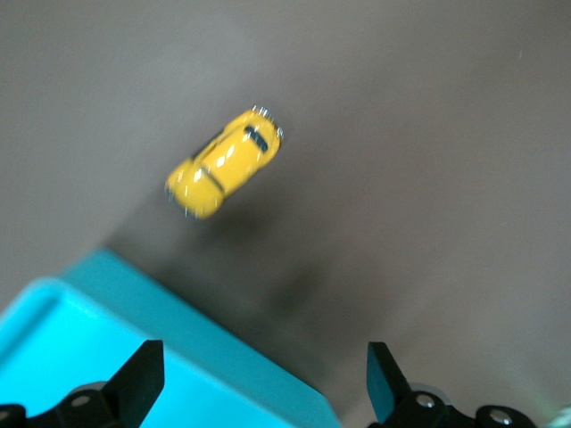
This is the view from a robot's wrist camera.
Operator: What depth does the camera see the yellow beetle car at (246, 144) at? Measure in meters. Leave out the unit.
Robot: 0.278
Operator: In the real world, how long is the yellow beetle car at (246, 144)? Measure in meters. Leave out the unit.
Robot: 0.108
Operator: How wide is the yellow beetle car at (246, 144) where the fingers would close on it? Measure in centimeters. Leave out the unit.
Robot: 4.6
